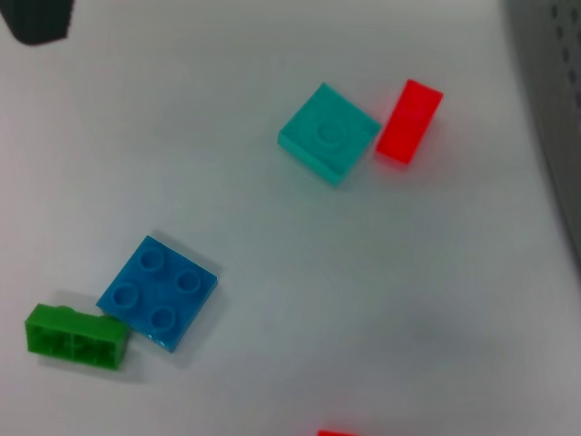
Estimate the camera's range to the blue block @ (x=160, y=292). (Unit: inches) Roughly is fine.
8
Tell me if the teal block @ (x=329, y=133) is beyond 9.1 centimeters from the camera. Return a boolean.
True
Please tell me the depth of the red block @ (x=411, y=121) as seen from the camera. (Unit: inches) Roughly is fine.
9
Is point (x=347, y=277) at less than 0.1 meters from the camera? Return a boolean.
False
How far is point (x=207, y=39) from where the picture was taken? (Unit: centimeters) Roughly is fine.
24
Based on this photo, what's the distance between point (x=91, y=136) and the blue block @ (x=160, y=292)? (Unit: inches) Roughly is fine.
3
